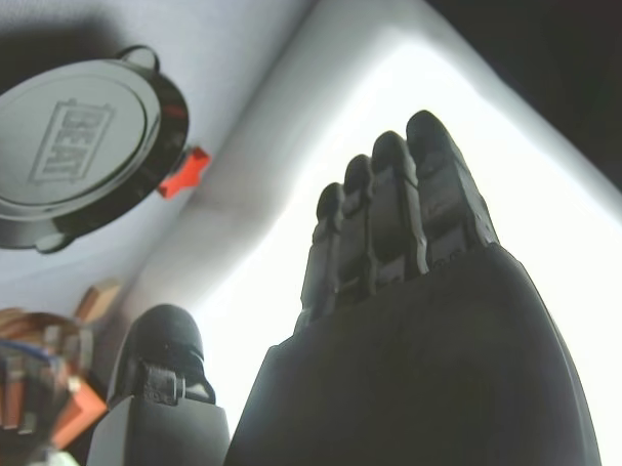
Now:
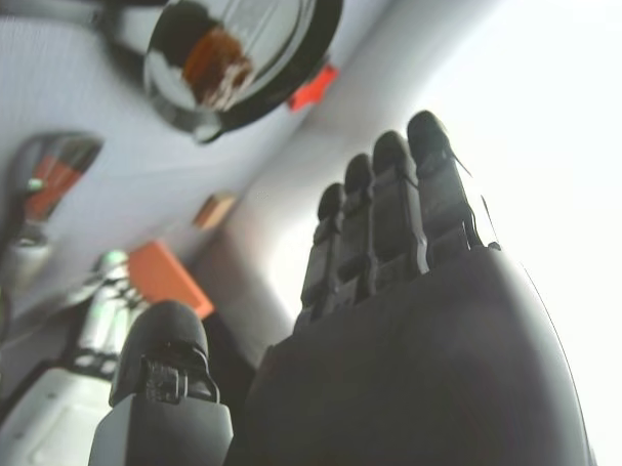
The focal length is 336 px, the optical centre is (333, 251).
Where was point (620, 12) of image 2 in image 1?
[455, 94]
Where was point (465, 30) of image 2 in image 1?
[327, 114]
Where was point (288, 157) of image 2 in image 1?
[179, 235]
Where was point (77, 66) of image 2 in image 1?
out of view
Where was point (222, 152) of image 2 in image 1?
[92, 246]
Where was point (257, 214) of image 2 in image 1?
[154, 295]
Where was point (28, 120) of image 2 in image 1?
out of view
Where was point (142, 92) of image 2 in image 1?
out of view
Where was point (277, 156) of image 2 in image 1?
[167, 235]
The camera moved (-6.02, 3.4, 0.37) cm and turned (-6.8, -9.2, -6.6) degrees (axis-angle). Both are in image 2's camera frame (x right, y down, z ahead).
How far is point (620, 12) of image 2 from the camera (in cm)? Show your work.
Same point in image 1: (455, 94)
Lens distortion: too large to triangulate
Estimated depth ~ 27.7 cm
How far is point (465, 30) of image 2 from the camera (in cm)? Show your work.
Same point in image 1: (327, 114)
Lens distortion: small
Corrected for the turn = (327, 114) rotated by (6.8, 9.2, 6.6) degrees = (402, 66)
Disparity in x = 402 - 465 = -63 px
Pixels from centre = 402 - 333 = 69 px
Depth = (focal length * move right - pixels from centre * move ahead) / disparity = (336 * (-6.02) - 69 * 0.37) / (-63) = (-2022.72 - 25.53) / (-63) = -2048.25 / (-63) = 32.5 cm
